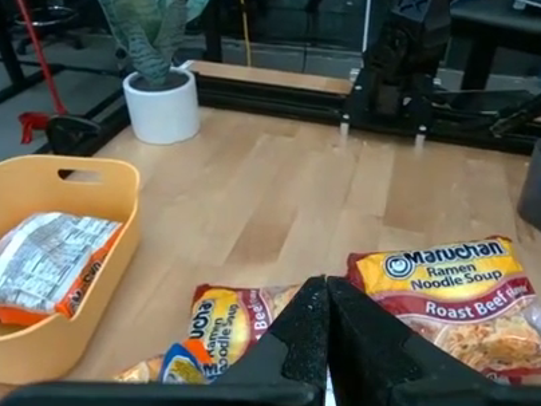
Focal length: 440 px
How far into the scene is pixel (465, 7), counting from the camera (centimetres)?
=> I'd estimate 91 cm.
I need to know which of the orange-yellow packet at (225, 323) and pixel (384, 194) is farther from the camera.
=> Pixel (384, 194) is further.
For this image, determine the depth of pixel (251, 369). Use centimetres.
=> 6 cm, roughly.
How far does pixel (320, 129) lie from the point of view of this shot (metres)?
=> Depth: 0.64 m.
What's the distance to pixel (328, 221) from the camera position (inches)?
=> Approximately 19 in.
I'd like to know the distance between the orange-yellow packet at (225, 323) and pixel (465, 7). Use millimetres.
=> Close to 890 mm.
